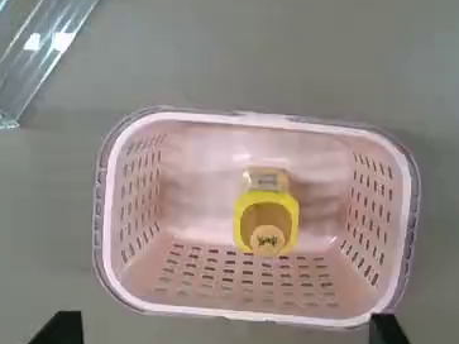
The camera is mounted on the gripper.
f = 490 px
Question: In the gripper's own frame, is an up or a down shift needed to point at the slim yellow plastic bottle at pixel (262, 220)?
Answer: The gripper should go down.

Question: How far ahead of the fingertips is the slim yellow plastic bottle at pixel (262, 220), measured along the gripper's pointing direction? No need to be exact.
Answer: 276 millimetres or so.

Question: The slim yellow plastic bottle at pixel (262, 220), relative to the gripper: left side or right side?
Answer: right

